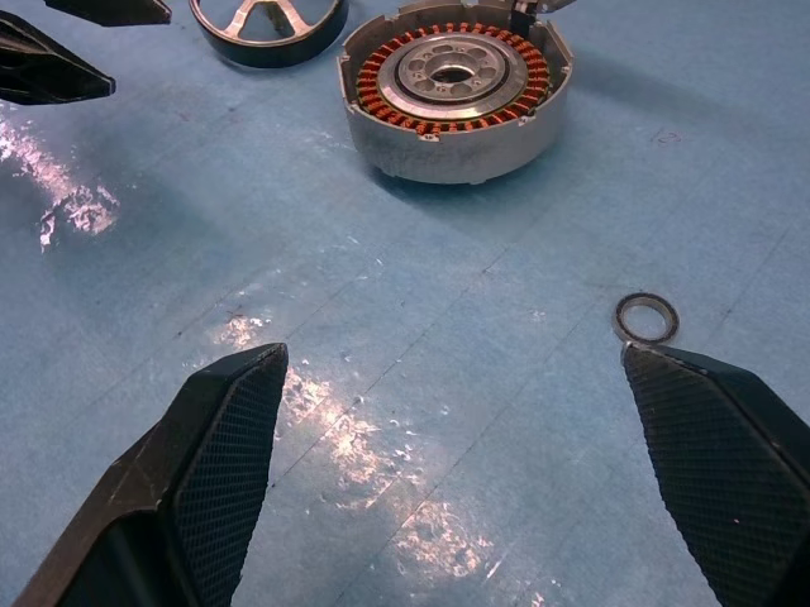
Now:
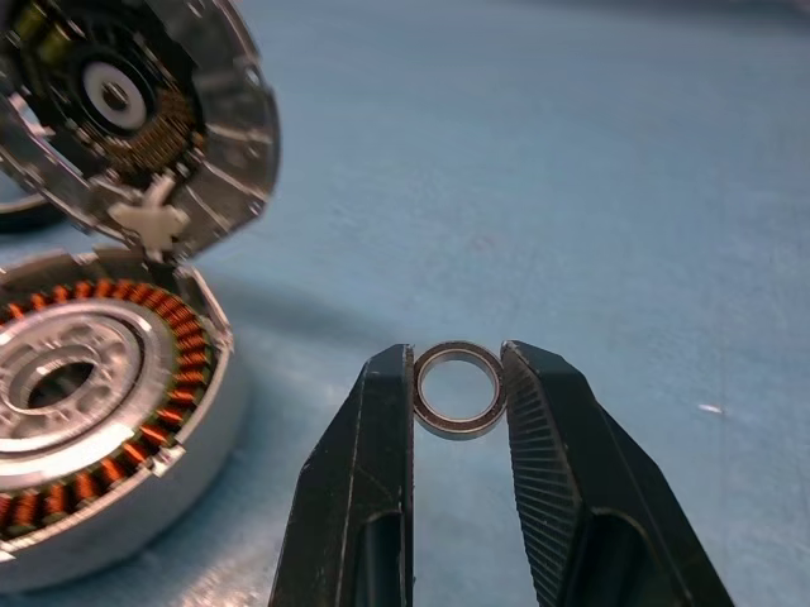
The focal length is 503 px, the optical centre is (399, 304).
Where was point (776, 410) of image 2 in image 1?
out of view
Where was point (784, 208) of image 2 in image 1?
out of view
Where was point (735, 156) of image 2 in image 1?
out of view
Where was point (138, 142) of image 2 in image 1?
out of view
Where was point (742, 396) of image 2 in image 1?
out of view
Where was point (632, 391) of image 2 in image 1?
[771, 311]
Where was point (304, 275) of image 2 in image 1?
hidden
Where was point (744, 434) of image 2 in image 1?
out of view
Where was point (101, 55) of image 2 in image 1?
out of view
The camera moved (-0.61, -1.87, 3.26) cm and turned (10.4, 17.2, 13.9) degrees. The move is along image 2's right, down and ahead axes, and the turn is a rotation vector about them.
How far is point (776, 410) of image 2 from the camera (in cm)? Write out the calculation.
Same point in image 1: out of view, so can't triangulate
Depth by eye ≈ 17.4 cm
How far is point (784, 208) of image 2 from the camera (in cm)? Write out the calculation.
Same point in image 1: out of view, so can't triangulate
Depth by eye ≈ 24.6 cm
